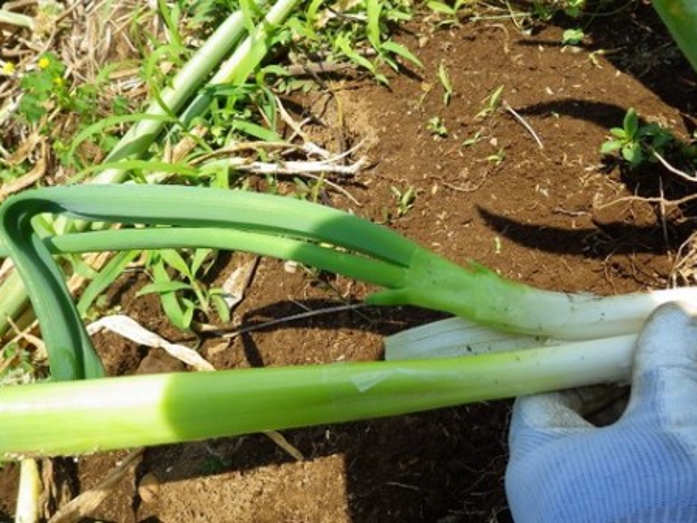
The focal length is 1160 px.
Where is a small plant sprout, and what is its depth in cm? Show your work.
Pixel: (635, 140)
Opposite edges: (603, 143), (672, 137)
Apparent size = sqrt((672 - 603)^2 + (143 - 137)^2) = 69 px
Physical size: about 3.5 cm
Distance = focal length * physical size / apparent size = 1160 * 3.5 / 69 = 58.8 cm
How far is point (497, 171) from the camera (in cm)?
62.6
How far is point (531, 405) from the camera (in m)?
0.515
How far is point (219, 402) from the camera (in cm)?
45.1
